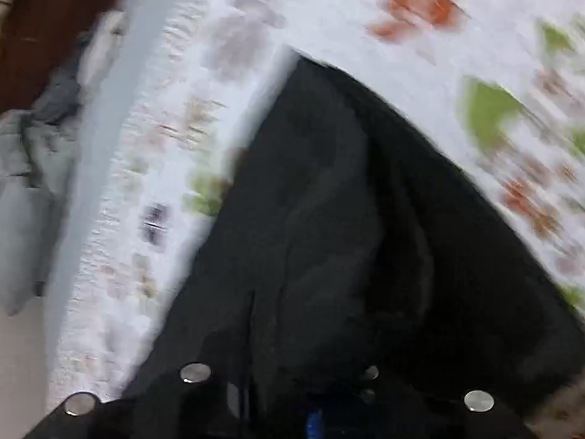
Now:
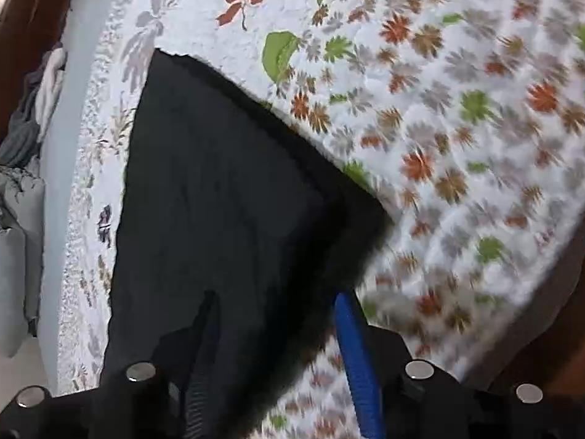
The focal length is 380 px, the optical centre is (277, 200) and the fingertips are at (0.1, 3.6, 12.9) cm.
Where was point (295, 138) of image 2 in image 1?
[508, 232]
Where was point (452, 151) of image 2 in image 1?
out of view
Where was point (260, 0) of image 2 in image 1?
[449, 29]
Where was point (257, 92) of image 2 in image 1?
[449, 151]
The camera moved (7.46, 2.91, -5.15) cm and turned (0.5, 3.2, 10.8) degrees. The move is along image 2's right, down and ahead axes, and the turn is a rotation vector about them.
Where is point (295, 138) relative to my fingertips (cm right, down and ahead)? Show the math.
In image 1: (508, 232)
Lens distortion: too large to triangulate
Estimated depth ≈ 17.8 cm
Right of the camera = (x − centre x) × depth ÷ focal length = (295 − 277) × 17.8 ÷ 380 = 0.8 cm
Down from the camera = (y − centre y) × depth ÷ focal length = (138 − 200) × 17.8 ÷ 380 = -2.9 cm
From the fingertips = (right, down, depth) − fingertips = (0.8, -2.9, 17.8) − (0.1, 3.6, 12.9) = (0.7, -6.5, 4.9) cm
Between the fingers? no
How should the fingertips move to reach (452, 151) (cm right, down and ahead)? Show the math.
In image 1: out of view, so can't triangulate
Estimated depth ≈ 13.8 cm
Right of the camera ≈ 6.9 cm
Down from the camera ≈ -1.9 cm
From the fingertips = (right, down, depth) − fingertips = (6.9, -1.9, 13.8) − (0.1, 3.6, 12.9) = (6.8, -5.5, 0.9) cm
Between the fingers? no
